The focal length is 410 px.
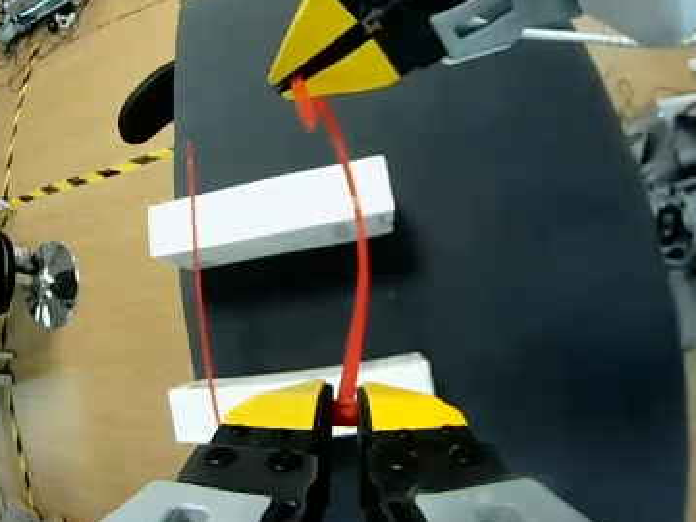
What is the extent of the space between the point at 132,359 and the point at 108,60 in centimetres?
138.2

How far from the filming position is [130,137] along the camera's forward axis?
80.0cm

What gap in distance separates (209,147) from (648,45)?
0.575 metres

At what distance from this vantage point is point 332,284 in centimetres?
51.9

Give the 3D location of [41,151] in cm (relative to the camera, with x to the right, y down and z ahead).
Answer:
(-150.0, -47.9, 152.7)

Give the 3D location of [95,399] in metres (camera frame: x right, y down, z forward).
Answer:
(-0.984, 0.580, 1.327)

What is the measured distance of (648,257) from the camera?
477 mm

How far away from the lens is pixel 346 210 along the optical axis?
0.416 m

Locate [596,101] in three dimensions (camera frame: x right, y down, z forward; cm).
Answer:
(39.2, -23.8, 51.7)

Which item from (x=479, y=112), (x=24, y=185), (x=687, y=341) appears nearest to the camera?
(x=479, y=112)

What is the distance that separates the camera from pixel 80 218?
1444 mm

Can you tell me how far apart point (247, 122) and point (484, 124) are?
0.345 meters

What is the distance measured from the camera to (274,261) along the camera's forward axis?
53.2 centimetres

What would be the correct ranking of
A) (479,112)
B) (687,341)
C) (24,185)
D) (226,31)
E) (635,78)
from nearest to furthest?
(479,112), (226,31), (687,341), (635,78), (24,185)

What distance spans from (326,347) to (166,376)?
3.458 feet

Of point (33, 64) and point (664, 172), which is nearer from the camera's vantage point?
point (664, 172)

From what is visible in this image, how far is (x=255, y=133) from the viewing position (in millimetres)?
561

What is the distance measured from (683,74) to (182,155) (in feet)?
6.713

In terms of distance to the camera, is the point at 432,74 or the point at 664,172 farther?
the point at 664,172

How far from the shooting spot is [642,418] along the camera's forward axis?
0.443 m

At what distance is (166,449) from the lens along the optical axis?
50.02 inches

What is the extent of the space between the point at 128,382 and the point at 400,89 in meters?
1.380

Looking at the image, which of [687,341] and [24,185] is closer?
[687,341]
